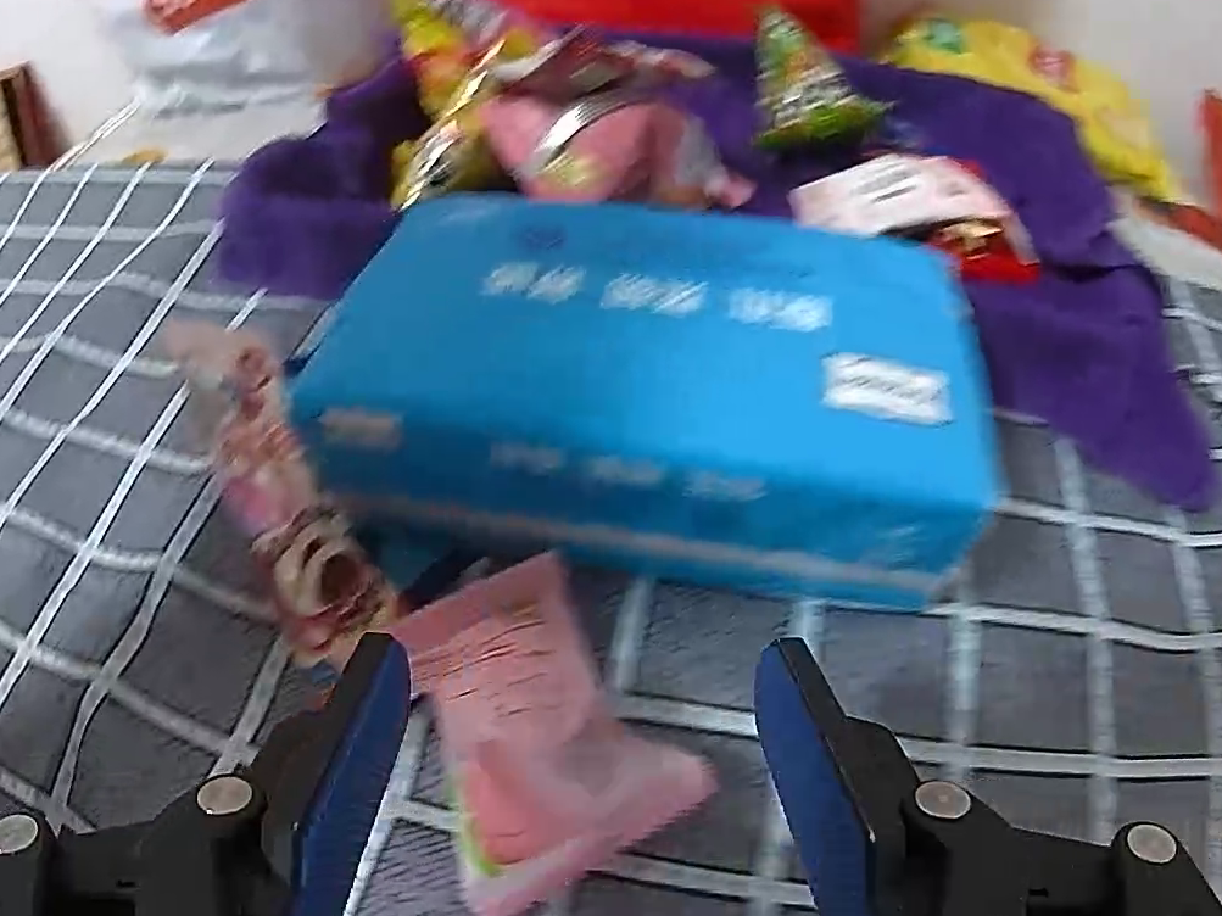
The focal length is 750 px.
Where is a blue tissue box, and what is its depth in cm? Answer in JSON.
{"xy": [652, 387], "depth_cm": 15.2}
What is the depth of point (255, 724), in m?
0.165
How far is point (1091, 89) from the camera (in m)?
0.321
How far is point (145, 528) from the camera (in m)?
0.201
